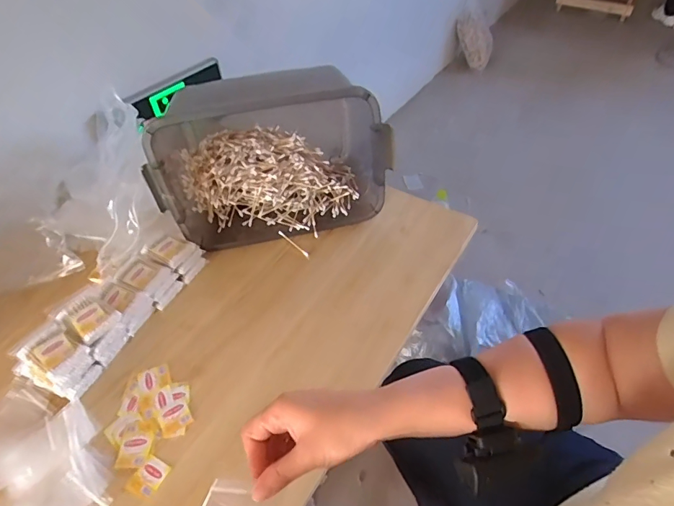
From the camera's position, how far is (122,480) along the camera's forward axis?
1.778ft

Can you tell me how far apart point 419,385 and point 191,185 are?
0.602m

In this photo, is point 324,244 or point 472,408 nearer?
point 472,408

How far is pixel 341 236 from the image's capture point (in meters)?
0.811

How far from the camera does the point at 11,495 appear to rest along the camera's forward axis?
536 millimetres

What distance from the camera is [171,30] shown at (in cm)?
138.2

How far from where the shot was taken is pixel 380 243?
0.805 metres

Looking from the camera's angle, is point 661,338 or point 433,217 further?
point 433,217

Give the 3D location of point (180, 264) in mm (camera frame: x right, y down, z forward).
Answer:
(-259, 20, 737)

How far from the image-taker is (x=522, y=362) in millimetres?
346

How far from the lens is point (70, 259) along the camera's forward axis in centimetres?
77.8

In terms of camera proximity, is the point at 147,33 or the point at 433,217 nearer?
the point at 433,217

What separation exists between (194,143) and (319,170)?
0.251m

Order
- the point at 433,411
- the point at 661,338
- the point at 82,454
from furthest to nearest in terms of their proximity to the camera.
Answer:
the point at 82,454 > the point at 433,411 > the point at 661,338

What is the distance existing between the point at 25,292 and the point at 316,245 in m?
0.497

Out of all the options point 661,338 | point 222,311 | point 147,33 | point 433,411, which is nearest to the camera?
point 661,338

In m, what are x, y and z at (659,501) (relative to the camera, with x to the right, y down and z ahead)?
(0.154, 0.118, 0.189)

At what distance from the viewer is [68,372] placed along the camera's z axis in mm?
601

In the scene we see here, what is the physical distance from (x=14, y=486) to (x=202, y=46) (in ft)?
4.360

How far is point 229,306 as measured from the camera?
0.719 m

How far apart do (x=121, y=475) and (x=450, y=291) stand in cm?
76.9

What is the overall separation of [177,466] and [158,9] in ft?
4.123

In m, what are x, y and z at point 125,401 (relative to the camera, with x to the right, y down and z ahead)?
(-0.295, 0.210, 0.620)
